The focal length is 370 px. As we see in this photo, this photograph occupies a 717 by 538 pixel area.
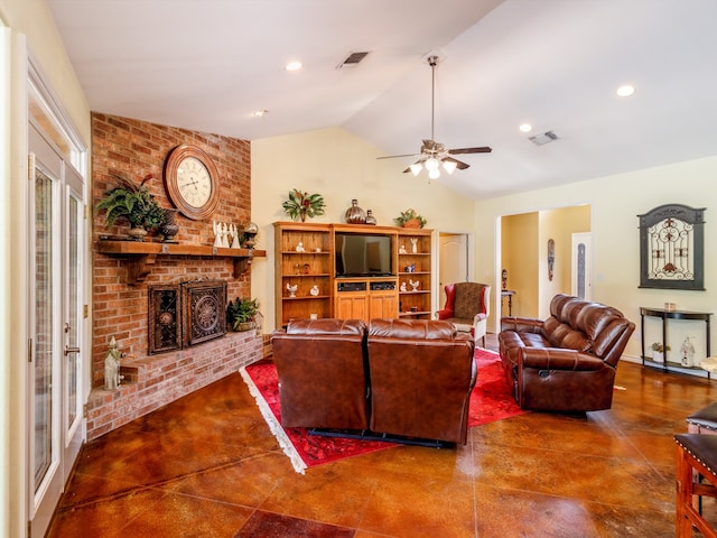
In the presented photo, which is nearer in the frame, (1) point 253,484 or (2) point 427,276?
(1) point 253,484

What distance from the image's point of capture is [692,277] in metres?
4.51

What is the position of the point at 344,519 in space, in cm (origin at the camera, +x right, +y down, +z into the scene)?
(-8, 134, 197)

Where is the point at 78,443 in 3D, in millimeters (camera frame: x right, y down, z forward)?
(-2009, 1252, 2635)

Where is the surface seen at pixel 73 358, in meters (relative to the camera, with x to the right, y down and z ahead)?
(-2.02, 0.63, 2.60)

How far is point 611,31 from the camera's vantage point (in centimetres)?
303

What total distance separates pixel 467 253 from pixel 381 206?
88.1 inches

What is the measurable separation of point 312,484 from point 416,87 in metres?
4.28

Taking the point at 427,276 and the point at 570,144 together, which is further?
the point at 427,276

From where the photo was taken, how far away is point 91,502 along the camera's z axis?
211 cm

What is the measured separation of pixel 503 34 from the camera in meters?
3.29

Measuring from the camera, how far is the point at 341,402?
2777mm

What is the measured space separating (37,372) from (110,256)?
1833 mm

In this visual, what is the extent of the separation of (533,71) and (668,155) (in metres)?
2.27

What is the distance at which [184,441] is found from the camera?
2854 millimetres

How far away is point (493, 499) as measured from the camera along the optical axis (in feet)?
7.02

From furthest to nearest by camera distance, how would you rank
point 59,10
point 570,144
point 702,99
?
point 570,144 > point 702,99 > point 59,10

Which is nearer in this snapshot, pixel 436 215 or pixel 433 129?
pixel 433 129

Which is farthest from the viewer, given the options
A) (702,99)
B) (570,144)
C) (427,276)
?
(427,276)

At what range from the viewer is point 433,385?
2551mm

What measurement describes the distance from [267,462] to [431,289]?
16.2 ft

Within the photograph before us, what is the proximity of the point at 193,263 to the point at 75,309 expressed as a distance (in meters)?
1.64

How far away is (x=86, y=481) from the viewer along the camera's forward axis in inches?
91.2
